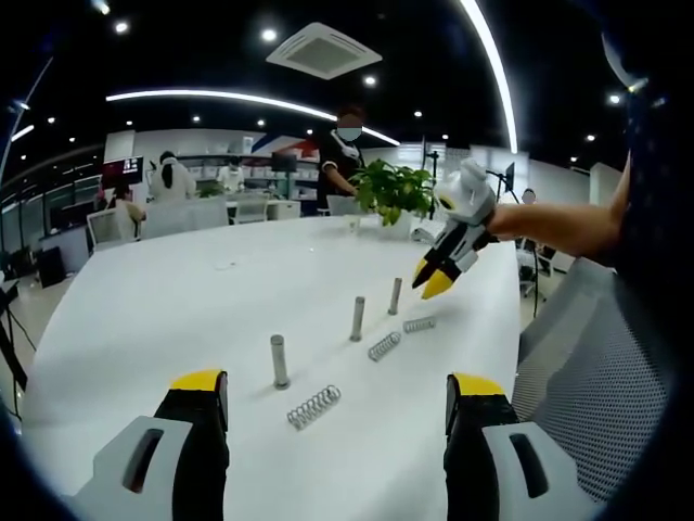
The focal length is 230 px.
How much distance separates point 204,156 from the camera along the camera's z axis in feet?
11.729

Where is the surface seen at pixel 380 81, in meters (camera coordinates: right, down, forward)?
(0.591, -2.940, 2.676)

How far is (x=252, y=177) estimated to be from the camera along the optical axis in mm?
4056

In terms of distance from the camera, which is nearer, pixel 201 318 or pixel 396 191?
pixel 201 318

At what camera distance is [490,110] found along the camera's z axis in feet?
8.343

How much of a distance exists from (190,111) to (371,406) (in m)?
4.995

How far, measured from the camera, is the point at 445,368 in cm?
23.0

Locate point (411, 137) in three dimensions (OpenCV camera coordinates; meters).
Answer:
(1.571, -2.998, 4.426)

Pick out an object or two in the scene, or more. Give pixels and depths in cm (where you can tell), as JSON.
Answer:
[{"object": "potted plant", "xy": [393, 190], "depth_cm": 81.6}, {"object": "person", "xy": [347, 164]}]

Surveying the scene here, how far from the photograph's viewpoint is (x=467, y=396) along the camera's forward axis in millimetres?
79

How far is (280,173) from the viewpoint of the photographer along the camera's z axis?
3983mm

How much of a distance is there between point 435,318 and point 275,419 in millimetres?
276

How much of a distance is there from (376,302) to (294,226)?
0.830 m

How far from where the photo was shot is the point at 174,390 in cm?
6.9

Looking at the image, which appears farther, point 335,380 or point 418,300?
point 418,300

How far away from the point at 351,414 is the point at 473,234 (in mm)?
265

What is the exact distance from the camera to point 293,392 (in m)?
0.192
